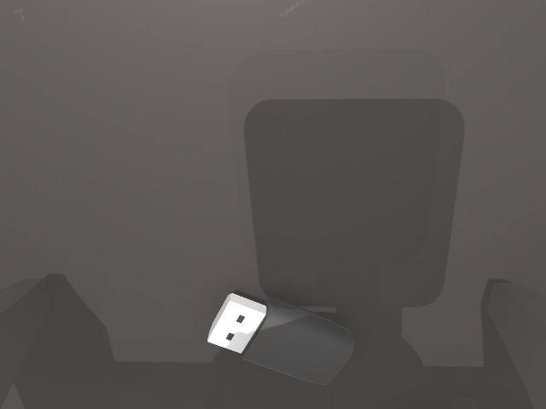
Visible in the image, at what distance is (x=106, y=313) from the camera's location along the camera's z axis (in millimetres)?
106

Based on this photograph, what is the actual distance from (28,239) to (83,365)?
0.041m

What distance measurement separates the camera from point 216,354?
11.2 centimetres

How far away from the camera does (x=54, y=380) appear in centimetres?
11.8

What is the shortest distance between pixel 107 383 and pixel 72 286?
0.034m

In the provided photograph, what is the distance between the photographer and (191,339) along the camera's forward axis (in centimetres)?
10.9

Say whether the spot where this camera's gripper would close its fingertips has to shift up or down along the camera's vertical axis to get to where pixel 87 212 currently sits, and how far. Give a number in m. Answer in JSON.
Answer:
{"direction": "up", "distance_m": 0.018}

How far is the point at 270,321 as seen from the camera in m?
0.095

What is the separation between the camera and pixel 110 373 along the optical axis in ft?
0.381

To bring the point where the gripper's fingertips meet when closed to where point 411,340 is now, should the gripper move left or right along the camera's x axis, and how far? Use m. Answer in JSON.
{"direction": "right", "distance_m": 0.036}

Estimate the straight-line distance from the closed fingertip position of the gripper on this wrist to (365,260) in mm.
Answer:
23

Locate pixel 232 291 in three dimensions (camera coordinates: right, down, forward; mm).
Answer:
(-10, 21, 102)

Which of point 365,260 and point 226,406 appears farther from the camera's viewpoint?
point 226,406

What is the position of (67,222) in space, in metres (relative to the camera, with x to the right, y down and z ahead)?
(-0.045, 0.004, 0.093)

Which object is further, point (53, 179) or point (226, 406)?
point (226, 406)

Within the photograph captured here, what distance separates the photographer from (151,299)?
4.06 inches

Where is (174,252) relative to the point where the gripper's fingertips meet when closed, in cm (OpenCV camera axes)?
(-2.2, -0.9, 0.1)

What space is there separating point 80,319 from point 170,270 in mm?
29

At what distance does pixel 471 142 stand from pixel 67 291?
96 mm

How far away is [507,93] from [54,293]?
10.8 centimetres

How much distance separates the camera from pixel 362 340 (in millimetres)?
108

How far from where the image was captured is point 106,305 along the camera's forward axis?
104 mm

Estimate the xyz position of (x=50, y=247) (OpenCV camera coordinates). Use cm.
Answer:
(-5.0, 1.0, 9.6)

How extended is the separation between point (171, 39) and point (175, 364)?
0.270 feet
